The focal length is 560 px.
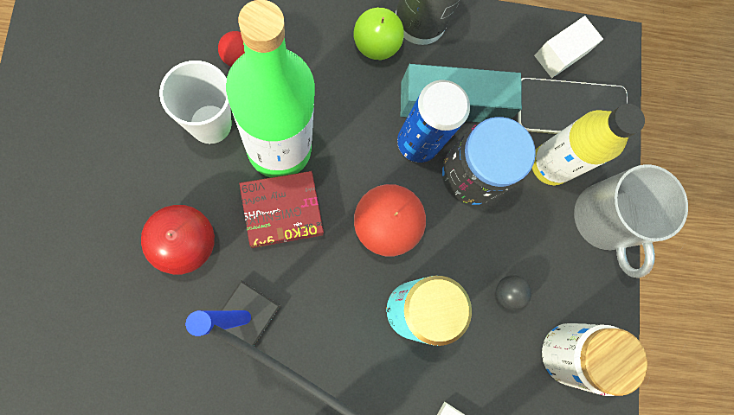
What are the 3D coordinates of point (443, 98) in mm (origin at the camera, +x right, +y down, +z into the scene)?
(76, -108, 561)

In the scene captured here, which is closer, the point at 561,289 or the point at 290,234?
the point at 290,234

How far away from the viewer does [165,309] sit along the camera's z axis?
2.045ft

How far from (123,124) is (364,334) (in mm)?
369

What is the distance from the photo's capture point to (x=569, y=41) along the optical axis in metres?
0.696

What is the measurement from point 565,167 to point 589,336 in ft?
0.612

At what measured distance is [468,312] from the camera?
537mm

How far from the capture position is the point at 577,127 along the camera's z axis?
1.926ft

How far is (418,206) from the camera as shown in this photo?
61.1cm

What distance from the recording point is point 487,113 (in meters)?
0.673

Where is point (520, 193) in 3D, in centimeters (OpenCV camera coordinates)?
(18.9, -1.8, 69.4)

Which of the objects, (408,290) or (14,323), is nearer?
(408,290)

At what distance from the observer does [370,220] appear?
23.58 inches

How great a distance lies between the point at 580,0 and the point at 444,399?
5.229 feet

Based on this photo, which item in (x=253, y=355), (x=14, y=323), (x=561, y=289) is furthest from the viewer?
(x=561, y=289)

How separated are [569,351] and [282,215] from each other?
1.114ft

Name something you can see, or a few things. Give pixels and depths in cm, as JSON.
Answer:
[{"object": "ball", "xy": [231, 47], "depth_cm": 64.4}, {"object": "can", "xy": [433, 120], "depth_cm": 55.5}, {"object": "bottle", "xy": [587, 143], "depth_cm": 57.7}]

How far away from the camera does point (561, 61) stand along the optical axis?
69.2 centimetres
